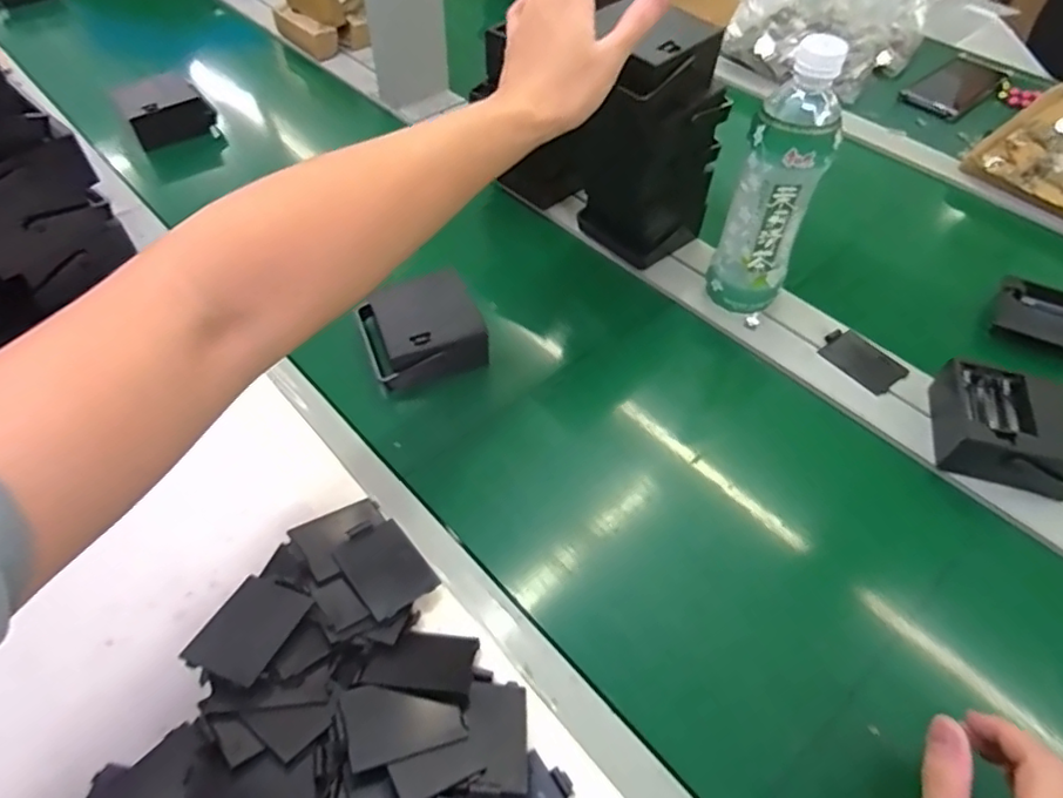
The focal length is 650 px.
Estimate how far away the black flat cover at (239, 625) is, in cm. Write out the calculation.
Opposite edges: (282, 585), (213, 675)
Actual size ~ 6.5 cm
Size in the image = sqrt((282 - 213)**2 + (675 - 585)**2) = 113 px
Depth = focal length * actual size / size in the image = 650 * 6.5 / 113 = 37.4 cm
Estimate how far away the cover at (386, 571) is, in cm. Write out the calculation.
Opposite edges: (359, 533), (411, 604)
Actual size ~ 5.6 cm
Size in the image = sqrt((411 - 359)**2 + (604 - 533)**2) = 88 px
Depth = focal length * actual size / size in the image = 650 * 5.6 / 88 = 41.4 cm
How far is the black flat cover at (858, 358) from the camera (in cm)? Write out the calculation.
Opposite edges: (826, 336), (895, 383)
Actual size ~ 7.1 cm
Size in the image = sqrt((895 - 826)**2 + (383 - 336)**2) = 83 px
Depth = focal length * actual size / size in the image = 650 * 7.1 / 83 = 55.6 cm
